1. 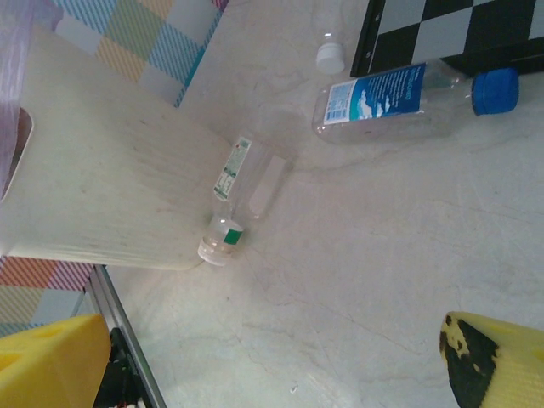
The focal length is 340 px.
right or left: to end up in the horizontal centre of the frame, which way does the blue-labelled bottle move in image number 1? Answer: Left
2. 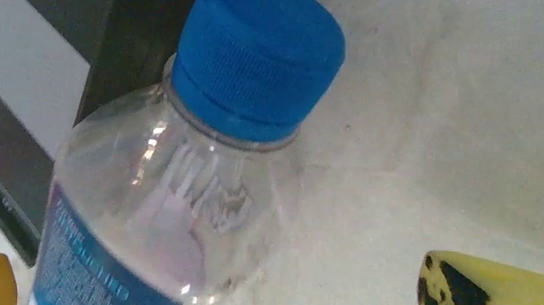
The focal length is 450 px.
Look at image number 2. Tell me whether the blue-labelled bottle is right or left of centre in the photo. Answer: Left
